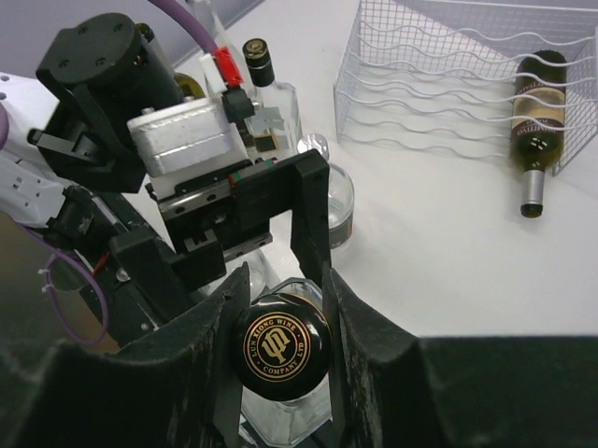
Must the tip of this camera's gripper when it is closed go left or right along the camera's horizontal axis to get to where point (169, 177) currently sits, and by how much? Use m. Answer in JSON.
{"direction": "left", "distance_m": 0.067}

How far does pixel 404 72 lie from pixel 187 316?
743 millimetres

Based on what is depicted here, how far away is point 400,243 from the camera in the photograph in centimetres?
58.7

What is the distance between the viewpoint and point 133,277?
0.20 meters

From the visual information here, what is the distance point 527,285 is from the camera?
537mm

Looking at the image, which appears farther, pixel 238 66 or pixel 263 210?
pixel 238 66

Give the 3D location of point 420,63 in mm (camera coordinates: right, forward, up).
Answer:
(235, 724, 324)

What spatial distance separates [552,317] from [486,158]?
27.4 cm

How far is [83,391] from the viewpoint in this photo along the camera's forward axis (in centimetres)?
4.2

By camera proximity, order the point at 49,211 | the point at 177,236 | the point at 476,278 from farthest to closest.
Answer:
1. the point at 476,278
2. the point at 49,211
3. the point at 177,236

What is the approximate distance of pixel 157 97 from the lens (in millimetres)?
234

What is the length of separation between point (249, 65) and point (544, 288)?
512 mm

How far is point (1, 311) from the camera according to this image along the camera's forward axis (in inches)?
24.43

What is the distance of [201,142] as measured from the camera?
6.76 inches

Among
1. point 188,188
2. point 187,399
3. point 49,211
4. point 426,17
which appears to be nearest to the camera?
point 187,399

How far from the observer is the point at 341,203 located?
471 mm

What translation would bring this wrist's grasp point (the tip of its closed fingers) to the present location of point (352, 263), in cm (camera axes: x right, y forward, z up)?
(8.7, 43.4, -4.0)

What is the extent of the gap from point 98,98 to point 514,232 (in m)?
0.58

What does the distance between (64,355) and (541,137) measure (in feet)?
2.17

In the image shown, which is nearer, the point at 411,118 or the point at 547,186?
the point at 547,186

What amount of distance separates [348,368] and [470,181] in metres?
0.61

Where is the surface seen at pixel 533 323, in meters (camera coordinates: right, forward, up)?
(0.330, 0.515, -0.138)

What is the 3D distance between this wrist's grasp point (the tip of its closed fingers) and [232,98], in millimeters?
89

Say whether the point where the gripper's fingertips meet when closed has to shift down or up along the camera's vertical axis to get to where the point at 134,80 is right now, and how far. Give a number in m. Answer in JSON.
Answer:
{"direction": "up", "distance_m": 0.106}

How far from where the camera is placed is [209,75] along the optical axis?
17.4 centimetres

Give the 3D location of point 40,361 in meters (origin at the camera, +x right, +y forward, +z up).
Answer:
(-0.026, 0.036, -0.013)

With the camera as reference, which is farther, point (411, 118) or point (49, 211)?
point (411, 118)
